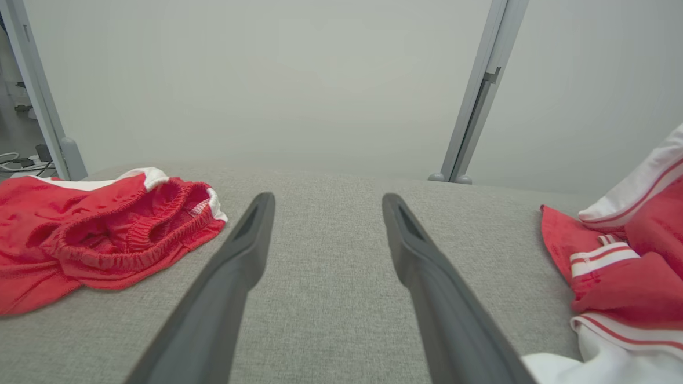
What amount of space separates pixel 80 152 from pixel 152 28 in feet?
1.38

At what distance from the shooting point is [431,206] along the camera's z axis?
13.51 inches

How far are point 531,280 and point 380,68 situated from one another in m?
0.49

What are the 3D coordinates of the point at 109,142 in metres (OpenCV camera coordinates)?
(-0.598, -0.128, 0.705)

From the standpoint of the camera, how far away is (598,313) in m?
0.20

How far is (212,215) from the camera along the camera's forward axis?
0.26m

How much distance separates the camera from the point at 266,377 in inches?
6.56

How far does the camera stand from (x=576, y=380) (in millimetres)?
160

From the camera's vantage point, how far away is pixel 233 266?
2.88 inches

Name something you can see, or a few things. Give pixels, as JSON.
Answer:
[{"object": "garment", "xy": [633, 271]}]

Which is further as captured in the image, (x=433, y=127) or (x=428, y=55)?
(x=433, y=127)

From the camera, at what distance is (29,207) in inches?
8.92

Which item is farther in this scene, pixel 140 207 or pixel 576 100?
pixel 576 100

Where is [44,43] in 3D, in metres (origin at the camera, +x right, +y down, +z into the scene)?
(-0.660, -0.330, 0.574)

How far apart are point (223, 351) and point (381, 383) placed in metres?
0.14

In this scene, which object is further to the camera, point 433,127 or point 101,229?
point 433,127

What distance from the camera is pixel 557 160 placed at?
68.7 centimetres

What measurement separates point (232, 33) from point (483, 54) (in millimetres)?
518
